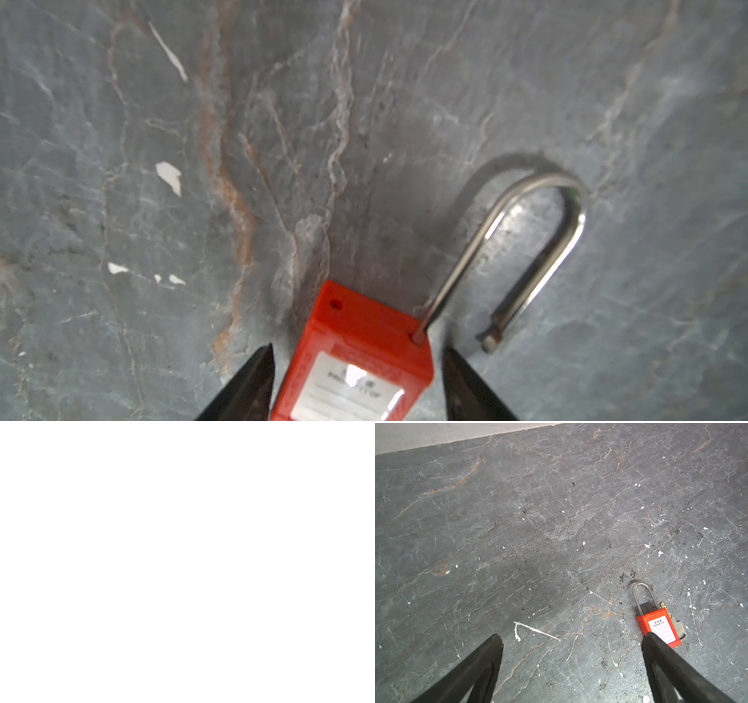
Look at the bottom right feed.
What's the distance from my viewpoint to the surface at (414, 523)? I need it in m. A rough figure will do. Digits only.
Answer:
0.28
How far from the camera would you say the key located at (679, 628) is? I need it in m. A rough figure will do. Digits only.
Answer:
0.22
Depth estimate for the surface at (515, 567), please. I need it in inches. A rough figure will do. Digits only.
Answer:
10
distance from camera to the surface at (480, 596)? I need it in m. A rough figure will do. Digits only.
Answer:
0.24
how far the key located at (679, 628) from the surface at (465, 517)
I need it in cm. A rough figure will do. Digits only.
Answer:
38
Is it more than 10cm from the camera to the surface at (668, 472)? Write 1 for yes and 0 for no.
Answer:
1
